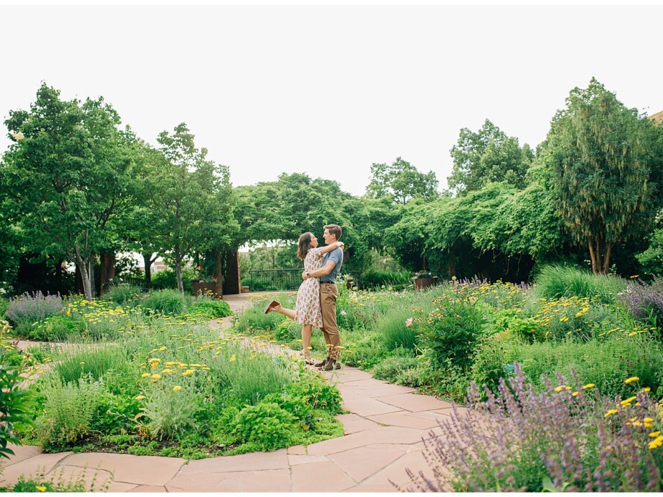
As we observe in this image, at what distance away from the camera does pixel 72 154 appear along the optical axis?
35.0 feet

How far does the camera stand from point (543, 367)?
376 centimetres

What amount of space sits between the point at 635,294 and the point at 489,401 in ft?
13.9

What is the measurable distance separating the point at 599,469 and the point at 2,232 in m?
14.8

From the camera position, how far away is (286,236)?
1960 cm

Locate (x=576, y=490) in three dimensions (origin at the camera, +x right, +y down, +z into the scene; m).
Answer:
(0.90, 0.89, 1.90)

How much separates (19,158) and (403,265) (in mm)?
14453

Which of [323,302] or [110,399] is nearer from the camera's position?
[110,399]

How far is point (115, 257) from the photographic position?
17509 mm

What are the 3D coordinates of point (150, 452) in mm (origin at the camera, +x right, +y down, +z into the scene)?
(-1110, 1249, 3083)

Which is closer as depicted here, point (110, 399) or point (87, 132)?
point (110, 399)

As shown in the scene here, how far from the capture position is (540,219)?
1348 centimetres

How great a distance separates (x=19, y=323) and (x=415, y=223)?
13356 mm

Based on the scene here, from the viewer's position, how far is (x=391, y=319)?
252 inches

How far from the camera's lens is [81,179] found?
10633 mm

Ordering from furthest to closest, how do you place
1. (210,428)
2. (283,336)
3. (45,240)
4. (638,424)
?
(45,240) → (283,336) → (210,428) → (638,424)

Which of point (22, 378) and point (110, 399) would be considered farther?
point (110, 399)

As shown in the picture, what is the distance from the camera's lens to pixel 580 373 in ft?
11.7

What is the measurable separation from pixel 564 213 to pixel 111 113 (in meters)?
13.7

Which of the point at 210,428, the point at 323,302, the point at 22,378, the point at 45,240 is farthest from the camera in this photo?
the point at 45,240

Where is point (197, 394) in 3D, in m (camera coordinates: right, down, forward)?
(-0.96, 1.05, 3.62)

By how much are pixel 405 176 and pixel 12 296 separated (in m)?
23.3

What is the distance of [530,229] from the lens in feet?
45.2
